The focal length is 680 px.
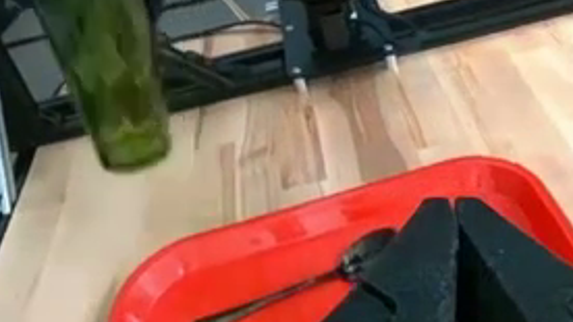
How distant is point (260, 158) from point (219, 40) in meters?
0.28

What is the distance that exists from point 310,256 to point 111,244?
0.21 m

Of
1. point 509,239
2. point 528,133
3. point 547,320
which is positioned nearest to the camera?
point 547,320

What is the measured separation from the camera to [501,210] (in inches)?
21.95

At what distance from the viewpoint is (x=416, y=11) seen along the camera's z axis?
845 mm

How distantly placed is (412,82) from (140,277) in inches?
13.85

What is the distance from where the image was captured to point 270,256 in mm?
591

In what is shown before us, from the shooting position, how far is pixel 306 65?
79.5 cm

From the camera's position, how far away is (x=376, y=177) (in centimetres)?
63.4

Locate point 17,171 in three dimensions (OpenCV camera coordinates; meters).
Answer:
(-0.300, 0.010, 0.826)

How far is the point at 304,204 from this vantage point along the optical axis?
59.9 cm

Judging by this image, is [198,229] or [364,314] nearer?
[364,314]

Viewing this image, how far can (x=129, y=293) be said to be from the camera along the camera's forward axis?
0.58 m

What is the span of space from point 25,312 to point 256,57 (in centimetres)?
39.0

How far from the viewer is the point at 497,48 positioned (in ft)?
2.48

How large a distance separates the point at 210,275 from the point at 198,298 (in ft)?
0.08

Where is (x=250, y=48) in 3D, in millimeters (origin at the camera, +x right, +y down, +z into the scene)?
(-43, -144, 873)

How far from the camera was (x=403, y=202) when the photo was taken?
58.8 centimetres

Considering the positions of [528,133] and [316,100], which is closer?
[528,133]

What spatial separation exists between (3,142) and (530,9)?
2.054 feet

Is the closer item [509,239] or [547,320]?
[547,320]

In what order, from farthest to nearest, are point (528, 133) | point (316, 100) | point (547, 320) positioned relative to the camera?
point (316, 100) > point (528, 133) > point (547, 320)

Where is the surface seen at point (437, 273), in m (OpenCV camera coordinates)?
(0.017, 0.013, 0.076)
